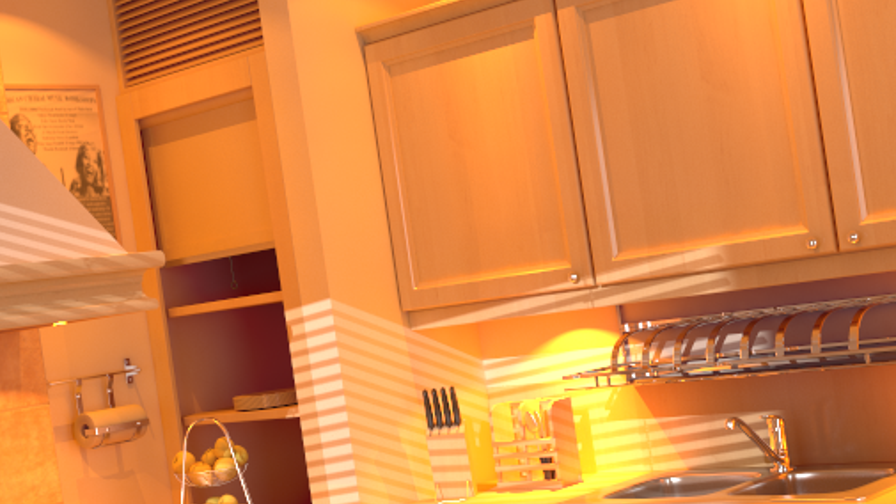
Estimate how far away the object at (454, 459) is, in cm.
408.9
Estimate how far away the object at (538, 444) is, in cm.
409.5
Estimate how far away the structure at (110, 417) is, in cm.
424.2
